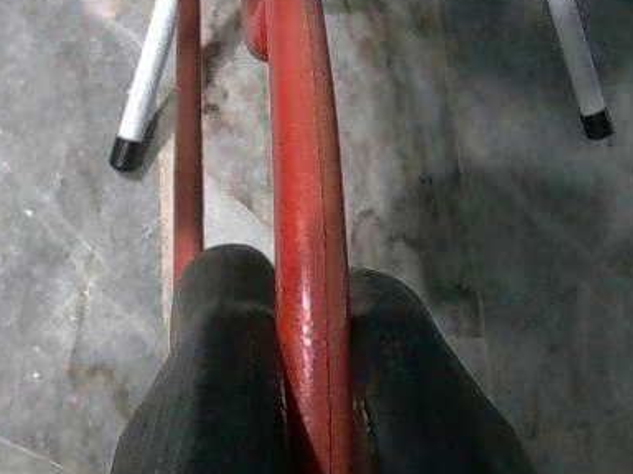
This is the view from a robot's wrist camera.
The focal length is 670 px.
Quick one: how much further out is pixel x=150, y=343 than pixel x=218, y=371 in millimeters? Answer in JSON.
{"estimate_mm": 540}
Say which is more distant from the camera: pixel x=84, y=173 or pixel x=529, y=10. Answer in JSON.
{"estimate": "pixel x=529, y=10"}
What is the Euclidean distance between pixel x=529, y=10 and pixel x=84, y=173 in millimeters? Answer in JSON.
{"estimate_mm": 511}
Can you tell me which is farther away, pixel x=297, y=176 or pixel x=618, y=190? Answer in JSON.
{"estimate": "pixel x=618, y=190"}
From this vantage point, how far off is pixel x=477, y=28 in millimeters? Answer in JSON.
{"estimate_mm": 743}
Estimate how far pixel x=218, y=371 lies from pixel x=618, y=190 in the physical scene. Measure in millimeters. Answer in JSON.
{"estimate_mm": 752}
